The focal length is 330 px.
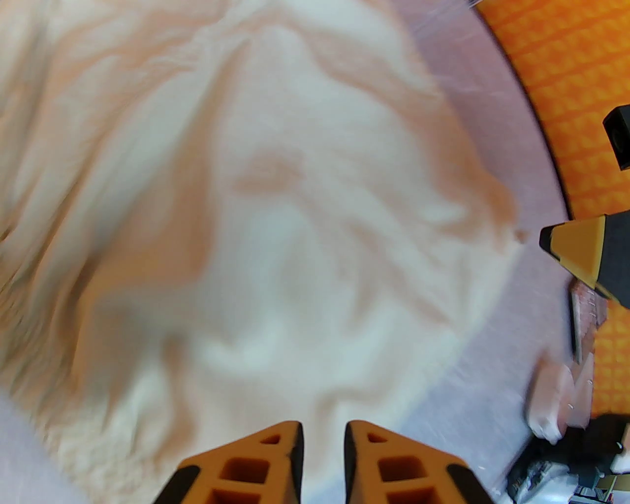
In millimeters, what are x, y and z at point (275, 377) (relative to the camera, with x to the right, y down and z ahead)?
(-21, 66, 179)

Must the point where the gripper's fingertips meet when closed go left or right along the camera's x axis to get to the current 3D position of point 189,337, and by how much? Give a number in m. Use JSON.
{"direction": "left", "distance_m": 0.059}

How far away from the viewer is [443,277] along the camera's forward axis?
0.824 ft

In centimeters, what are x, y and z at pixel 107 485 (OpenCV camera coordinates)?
(-12.0, 13.0, 12.3)

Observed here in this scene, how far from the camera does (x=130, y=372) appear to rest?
143 millimetres

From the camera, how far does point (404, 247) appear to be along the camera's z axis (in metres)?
0.23

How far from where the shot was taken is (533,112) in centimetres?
42.7

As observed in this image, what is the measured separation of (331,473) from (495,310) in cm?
21.5

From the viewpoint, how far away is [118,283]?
14.5cm

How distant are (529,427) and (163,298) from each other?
0.44 meters

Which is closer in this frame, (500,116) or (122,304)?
(122,304)

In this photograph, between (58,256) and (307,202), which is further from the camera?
(307,202)

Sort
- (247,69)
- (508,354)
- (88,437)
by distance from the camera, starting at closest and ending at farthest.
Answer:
(88,437), (247,69), (508,354)

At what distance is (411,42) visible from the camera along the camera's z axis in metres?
0.28

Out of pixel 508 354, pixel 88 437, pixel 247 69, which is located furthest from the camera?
pixel 508 354

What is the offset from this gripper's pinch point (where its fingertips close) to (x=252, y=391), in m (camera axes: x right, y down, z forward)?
(-0.028, 0.027, 0.081)

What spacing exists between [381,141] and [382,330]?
0.14m

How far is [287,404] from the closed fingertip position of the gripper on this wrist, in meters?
0.10

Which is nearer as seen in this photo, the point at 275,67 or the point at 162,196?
the point at 162,196

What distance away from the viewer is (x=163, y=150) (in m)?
0.16

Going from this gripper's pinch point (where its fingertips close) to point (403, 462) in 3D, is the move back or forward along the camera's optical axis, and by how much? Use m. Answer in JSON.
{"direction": "back", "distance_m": 0.025}

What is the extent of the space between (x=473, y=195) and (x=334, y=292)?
18.3 cm

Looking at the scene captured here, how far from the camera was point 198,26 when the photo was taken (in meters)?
0.18

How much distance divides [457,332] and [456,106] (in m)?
0.23

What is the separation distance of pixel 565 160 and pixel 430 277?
1.508ft

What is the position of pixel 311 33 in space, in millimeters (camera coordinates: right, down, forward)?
(-1, -187, 220)

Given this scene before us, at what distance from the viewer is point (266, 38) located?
0.20 metres
